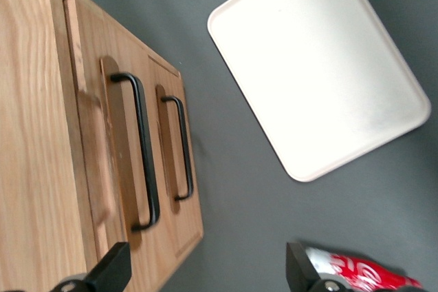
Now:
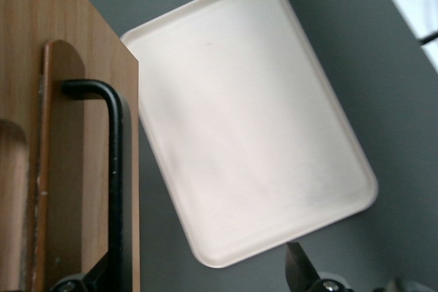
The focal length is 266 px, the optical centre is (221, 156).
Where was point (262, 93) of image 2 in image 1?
[328, 44]
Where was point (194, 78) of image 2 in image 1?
[271, 40]
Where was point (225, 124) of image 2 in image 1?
[300, 74]
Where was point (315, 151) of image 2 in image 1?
[376, 85]
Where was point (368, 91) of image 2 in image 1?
[420, 28]
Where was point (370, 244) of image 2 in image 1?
[426, 152]
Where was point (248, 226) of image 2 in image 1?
[326, 149]
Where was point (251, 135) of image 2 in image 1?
[322, 79]
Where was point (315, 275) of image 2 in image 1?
on the gripper
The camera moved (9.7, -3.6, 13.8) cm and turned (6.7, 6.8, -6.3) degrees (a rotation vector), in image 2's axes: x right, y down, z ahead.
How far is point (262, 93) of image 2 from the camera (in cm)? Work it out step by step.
In image 1: (328, 44)
Lens distortion: small
Without the rotation = (328, 44) rotated by (-6.7, -6.8, 6.3) degrees = (299, 92)
Disparity in x = 299 - 262 = 37 px
Pixels from centre = 299 - 221 = 78 px
Depth = (focal length * move right - pixels from centre * move ahead) / disparity = (266 * 9.7 - 78 * 13.8) / 37 = (2580.2 - 1076.4) / 37 = 1503.8 / 37 = 40.6 cm
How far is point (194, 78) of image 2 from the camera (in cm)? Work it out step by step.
In image 1: (271, 40)
Lens distortion: small
Without the rotation = (271, 40) rotated by (-6.7, -6.8, 6.3) degrees = (248, 81)
Disparity in x = 248 - 194 = 54 px
Pixels from centre = 248 - 221 = 27 px
Depth = (focal length * move right - pixels from centre * move ahead) / disparity = (266 * 9.7 - 27 * 13.8) / 54 = (2580.2 - 372.6) / 54 = 2207.6 / 54 = 40.9 cm
